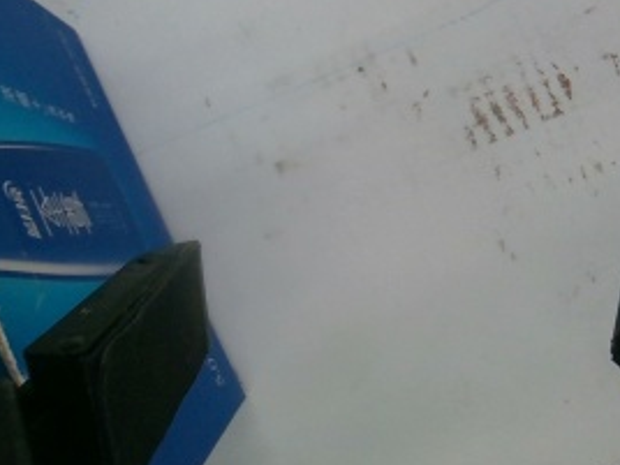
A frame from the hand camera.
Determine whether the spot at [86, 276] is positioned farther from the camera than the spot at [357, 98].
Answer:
Nope
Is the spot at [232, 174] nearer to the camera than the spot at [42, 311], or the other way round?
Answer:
The spot at [42, 311]
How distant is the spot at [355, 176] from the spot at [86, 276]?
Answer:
0.160 meters
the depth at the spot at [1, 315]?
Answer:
0.155 meters
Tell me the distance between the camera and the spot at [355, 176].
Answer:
0.306 meters
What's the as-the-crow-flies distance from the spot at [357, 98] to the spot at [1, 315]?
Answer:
0.218 meters
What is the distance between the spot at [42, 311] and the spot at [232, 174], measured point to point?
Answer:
0.157 meters
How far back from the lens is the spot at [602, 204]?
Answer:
0.295 meters
